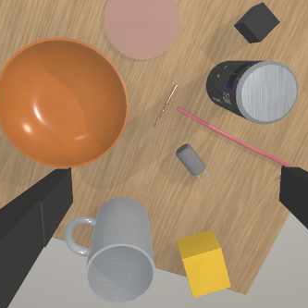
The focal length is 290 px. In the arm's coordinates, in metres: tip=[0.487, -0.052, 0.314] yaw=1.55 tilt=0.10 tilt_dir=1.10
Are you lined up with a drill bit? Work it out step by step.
Drill bit: pixel (165, 104)
Spot straight below the gripper: (141, 97)
Gap right in the picture ≈ 0.035 m
Gap up in the picture ≈ -0.010 m
Picture right, in the arm's axes = (cos(yaw), sin(yaw)) = (cos(1.55), sin(1.55)) = (0.021, 1.000)
Picture up, in the arm's axes = (-sin(yaw), cos(yaw)) = (-1.000, 0.021)
Move = gap right × picture right + gap up × picture up = 0.035 × (0.021, 1.000) + (-0.010) × (-1.000, 0.021) = (0.011, 0.035) m
Target = tip + move = (0.487, -0.052) + (0.011, 0.035) = (0.498, -0.017) m
Distance to move = √(0.011² + 0.035²) = 0.037 m
Lined up (within 0.02 m)? 0.037 ≥ 0.02, so no
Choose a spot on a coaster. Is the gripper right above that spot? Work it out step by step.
Coaster: pixel (142, 19)
Spot straight below the gripper: (141, 97)
Gap right in the picture ≈ 0.003 m
Gap up in the picture ≈ 0.103 m
Picture right, in the arm's axes = (cos(yaw), sin(yaw)) = (cos(1.55), sin(1.55)) = (0.021, 1.000)
Picture up, in the arm's axes = (-sin(yaw), cos(yaw)) = (-1.000, 0.021)
Move = gap right × picture right + gap up × picture up = 0.003 × (0.021, 1.000) + 0.103 × (-1.000, 0.021) = (-0.103, 0.005) m
Target = tip + move = (0.487, -0.052) + (-0.103, 0.005) = (0.384, -0.047) m
Distance to move = √((-0.103)² + 0.005²) = 0.103 m
Lined up (within 0.02 m)? 0.103 ≥ 0.02, so no
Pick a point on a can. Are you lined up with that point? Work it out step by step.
Can: pixel (253, 89)
Spot straight below the gripper: (141, 97)
Gap right in the picture ≈ 0.109 m
Gap up in the picture ≈ 0.020 m
Picture right, in the arm's axes = (cos(yaw), sin(yaw)) = (cos(1.55), sin(1.55)) = (0.021, 1.000)
Picture up, in the arm's axes = (-sin(yaw), cos(yaw)) = (-1.000, 0.021)
Move = gap right × picture right + gap up × picture up = 0.109 × (0.021, 1.000) + 0.020 × (-1.000, 0.021) = (-0.018, 0.109) m
Target = tip + move = (0.487, -0.052) + (-0.018, 0.109) = (0.469, 0.057) m
Distance to move = √((-0.018)² + 0.109²) = 0.110 m
Lined up (within 0.02 m)? 0.110 ≥ 0.02, so no
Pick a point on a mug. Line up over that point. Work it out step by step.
Mug: pixel (118, 264)
Spot straight below the gripper: (141, 97)
Gap right in the picture ≈ -0.040 m
Gap up in the picture ≈ -0.230 m
Picture right, in the arm's axes = (cos(yaw), sin(yaw)) = (cos(1.55), sin(1.55)) = (0.021, 1.000)
Picture up, in the arm's axes = (-sin(yaw), cos(yaw)) = (-1.000, 0.021)
Move = gap right × picture right + gap up × picture up = -0.040 × (0.021, 1.000) + (-0.230) × (-1.000, 0.021) = (0.229, -0.045) m
Target = tip + move = (0.487, -0.052) + (0.229, -0.045) = (0.716, -0.097) m
Distance to move = √(0.229² + (-0.045)²) = 0.233 m
Lined up to begin with (within 0.02 m)? 0.233 ≥ 0.02, so no
